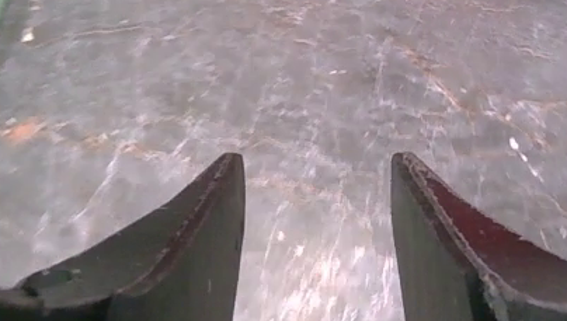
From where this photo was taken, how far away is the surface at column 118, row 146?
roughly 311 millimetres
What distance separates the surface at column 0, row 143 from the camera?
roughly 336 millimetres
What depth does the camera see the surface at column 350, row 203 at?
roughly 265 millimetres
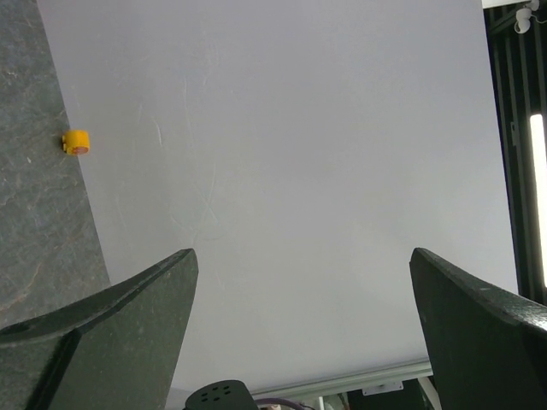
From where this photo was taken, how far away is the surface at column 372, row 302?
roughly 869 millimetres
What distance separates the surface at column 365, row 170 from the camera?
roughly 835 millimetres
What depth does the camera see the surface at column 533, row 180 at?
roughly 2463 millimetres
